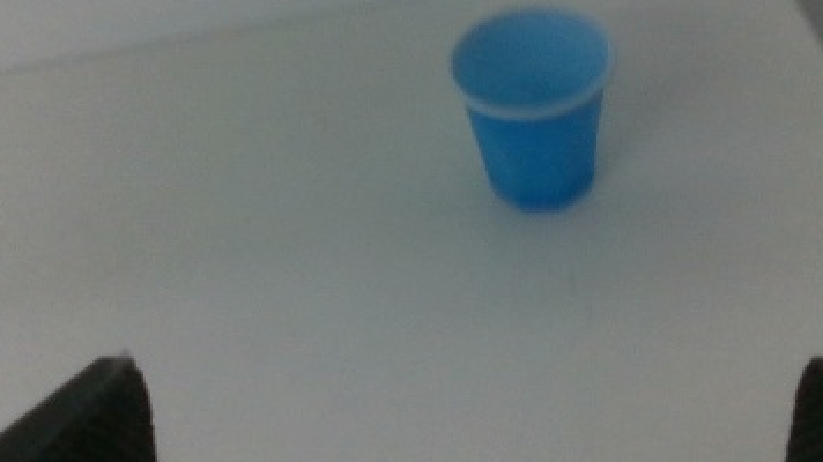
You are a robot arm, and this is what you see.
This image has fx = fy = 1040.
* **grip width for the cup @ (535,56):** 5 cm
